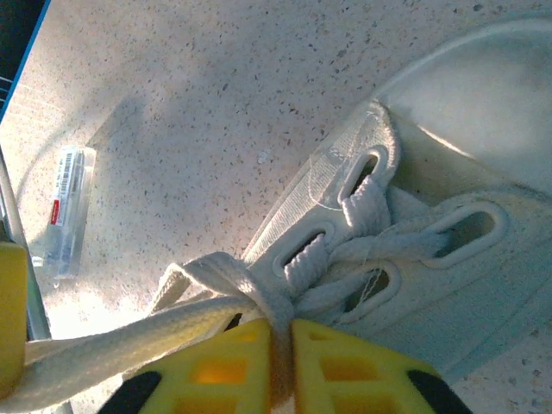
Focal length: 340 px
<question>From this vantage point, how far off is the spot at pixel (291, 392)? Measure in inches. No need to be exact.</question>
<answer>3 in, roughly.</answer>
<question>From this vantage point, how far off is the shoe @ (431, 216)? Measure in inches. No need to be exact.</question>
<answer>4 in, roughly.</answer>
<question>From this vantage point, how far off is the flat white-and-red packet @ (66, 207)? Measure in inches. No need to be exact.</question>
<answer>12 in, roughly.</answer>
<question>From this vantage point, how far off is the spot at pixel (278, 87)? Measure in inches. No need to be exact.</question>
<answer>8 in, roughly.</answer>
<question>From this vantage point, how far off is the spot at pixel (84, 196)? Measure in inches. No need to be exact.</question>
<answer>13 in, roughly.</answer>
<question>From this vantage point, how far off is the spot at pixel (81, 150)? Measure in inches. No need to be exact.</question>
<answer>12 in, roughly.</answer>
